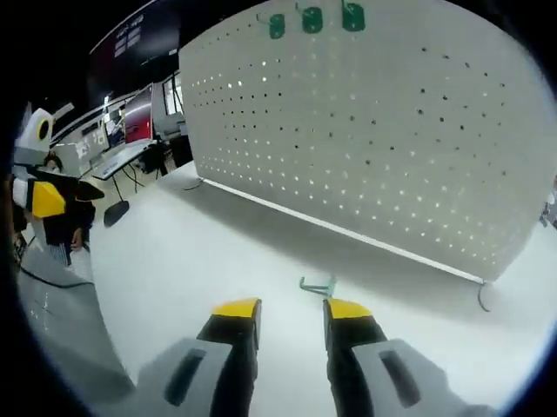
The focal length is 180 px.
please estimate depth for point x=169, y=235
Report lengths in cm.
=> 29.1 cm
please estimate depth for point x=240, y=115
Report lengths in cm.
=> 27.1 cm
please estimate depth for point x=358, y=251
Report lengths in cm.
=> 25.7 cm
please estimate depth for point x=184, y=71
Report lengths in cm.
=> 27.4 cm
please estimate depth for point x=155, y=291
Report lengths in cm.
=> 19.7 cm
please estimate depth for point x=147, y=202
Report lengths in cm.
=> 39.2 cm
